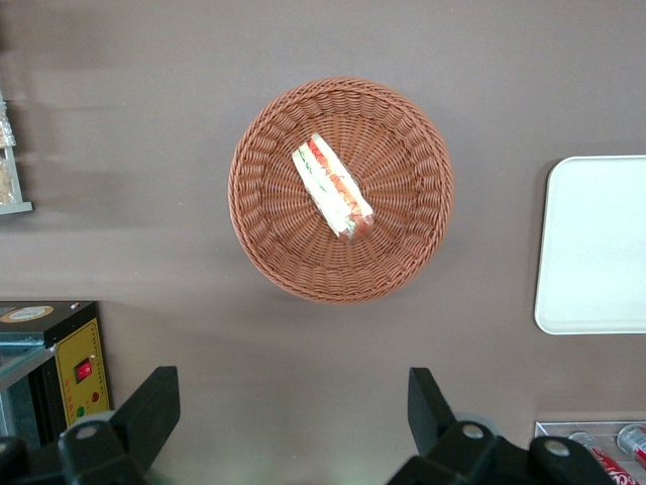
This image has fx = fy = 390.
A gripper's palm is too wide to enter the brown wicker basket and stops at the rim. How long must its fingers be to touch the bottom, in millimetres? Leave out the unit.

45

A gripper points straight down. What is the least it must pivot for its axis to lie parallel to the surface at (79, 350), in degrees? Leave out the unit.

2

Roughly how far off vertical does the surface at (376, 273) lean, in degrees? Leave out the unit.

34

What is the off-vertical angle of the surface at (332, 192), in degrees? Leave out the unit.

49

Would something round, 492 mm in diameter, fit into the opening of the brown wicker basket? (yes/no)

No.

